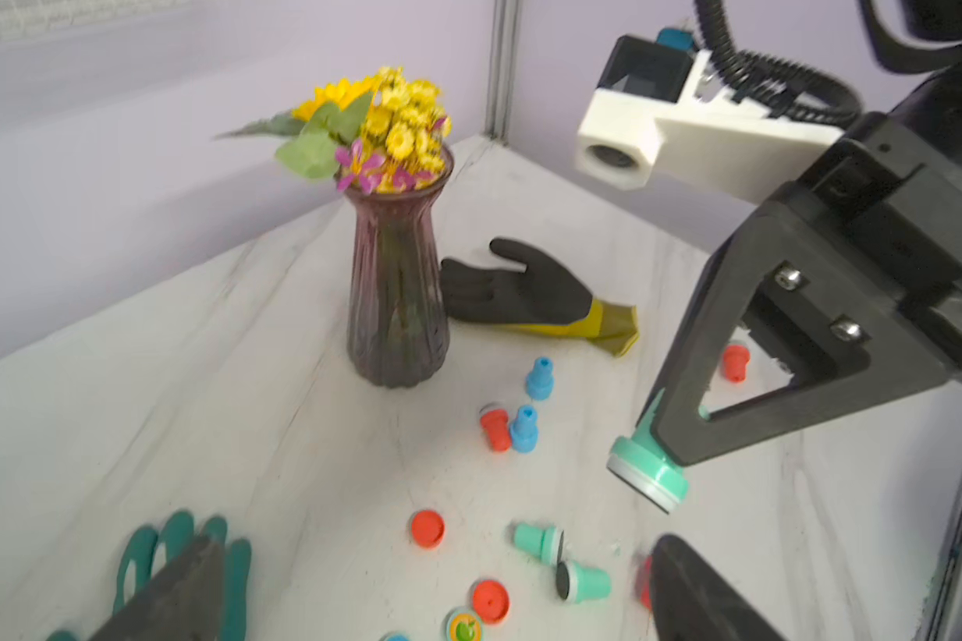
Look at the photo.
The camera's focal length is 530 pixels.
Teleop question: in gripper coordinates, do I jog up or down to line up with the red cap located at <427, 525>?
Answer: down
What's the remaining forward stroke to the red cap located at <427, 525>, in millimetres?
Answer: approximately 224 millimetres
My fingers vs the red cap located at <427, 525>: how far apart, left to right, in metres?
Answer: left by 0.013 metres
